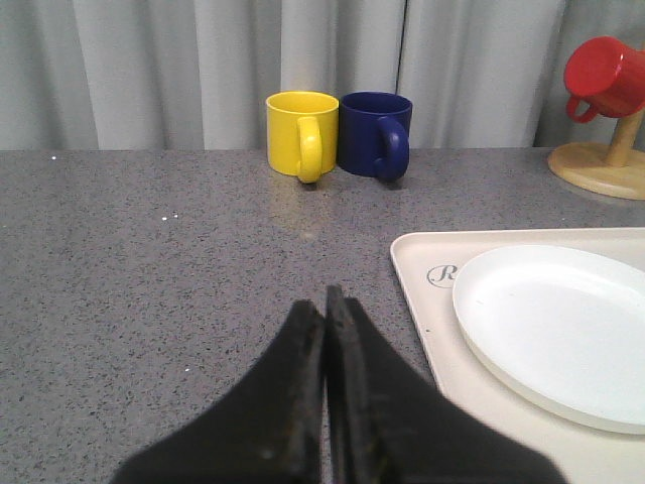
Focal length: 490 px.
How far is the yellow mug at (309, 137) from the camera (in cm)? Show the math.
True span ≈ 8.4 cm
Edge pixels: (267, 137), (337, 137)
Span in the image = 337 - 267 = 70 px
Distance from the camera = focal length × true span / span in the image = 490 × 8.4 / 70 = 58.8 cm
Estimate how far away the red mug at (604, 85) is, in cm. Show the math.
True span ≈ 8.3 cm
Edge pixels: (604, 36), (604, 115)
Span in the image = 115 - 36 = 79 px
Distance from the camera = focal length × true span / span in the image = 490 × 8.3 / 79 = 51.5 cm
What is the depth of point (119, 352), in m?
0.35
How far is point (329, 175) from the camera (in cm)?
60.6
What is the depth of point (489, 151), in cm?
68.3
